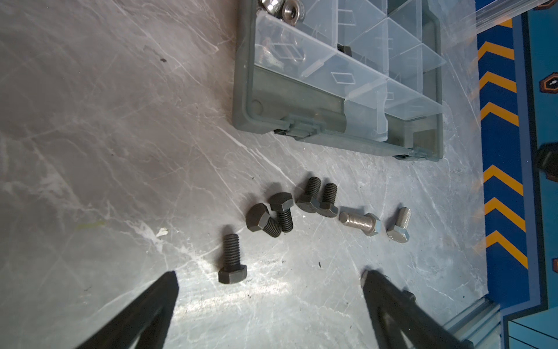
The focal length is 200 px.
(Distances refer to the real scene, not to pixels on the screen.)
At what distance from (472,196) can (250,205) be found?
55.4 centimetres

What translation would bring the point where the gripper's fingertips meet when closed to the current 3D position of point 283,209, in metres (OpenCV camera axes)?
(0.011, -0.018, 0.085)

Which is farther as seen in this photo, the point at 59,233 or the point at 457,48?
the point at 457,48

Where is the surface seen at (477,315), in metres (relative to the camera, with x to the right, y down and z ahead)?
(0.468, 0.306, 0.444)

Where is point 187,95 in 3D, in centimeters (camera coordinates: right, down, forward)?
(-7.0, -5.9, 16.3)

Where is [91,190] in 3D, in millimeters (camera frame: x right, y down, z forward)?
(-121, 12, 131)

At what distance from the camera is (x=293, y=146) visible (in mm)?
213

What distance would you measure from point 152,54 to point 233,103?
2.72 inches

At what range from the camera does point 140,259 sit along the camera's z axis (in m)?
0.143

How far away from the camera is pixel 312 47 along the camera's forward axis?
0.529 ft

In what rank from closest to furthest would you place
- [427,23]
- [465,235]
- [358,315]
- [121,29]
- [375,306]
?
[375,306]
[121,29]
[358,315]
[427,23]
[465,235]

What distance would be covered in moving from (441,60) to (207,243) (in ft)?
1.196

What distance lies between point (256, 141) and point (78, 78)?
0.437ft

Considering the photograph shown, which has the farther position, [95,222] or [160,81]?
[160,81]

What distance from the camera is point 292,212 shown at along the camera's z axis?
8.23 inches

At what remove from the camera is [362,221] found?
238 millimetres

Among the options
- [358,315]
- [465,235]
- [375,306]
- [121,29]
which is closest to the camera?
[375,306]

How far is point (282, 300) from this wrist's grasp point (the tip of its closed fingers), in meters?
0.129

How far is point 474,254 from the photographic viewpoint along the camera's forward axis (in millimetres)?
445

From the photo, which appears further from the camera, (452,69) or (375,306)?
(452,69)

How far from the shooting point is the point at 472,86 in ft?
1.582

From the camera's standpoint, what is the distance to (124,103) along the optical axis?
142 millimetres

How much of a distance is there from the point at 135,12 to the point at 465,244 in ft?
2.118

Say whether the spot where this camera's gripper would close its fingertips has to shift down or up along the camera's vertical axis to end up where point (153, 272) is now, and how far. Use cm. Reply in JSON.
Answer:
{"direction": "down", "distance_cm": 2.0}

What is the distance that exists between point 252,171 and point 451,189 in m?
0.444

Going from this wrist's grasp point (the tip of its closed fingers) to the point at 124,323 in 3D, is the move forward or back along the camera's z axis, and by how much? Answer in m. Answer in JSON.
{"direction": "back", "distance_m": 0.031}

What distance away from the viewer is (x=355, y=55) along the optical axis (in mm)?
236
